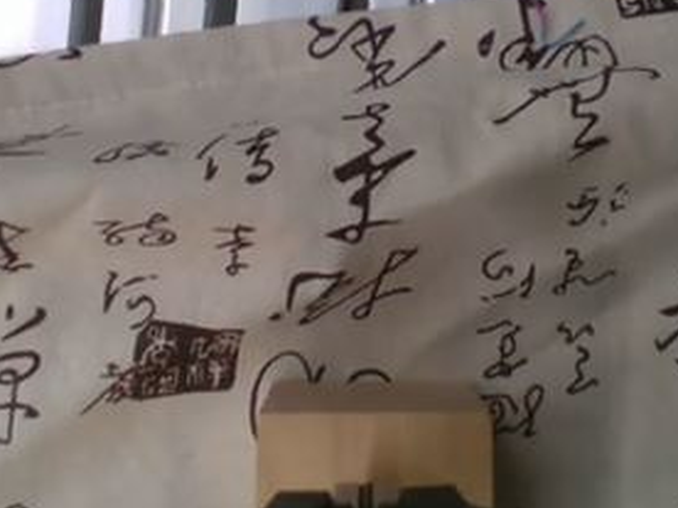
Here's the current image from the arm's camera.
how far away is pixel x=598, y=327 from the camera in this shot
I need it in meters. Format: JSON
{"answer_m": 0.32}

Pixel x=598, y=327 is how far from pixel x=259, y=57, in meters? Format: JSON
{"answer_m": 0.13}

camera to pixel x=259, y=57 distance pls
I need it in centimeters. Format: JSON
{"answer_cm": 33}

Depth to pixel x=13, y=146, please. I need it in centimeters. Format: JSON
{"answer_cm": 30}

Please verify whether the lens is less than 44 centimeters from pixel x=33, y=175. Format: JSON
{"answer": true}

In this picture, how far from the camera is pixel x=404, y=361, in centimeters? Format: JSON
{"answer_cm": 33}

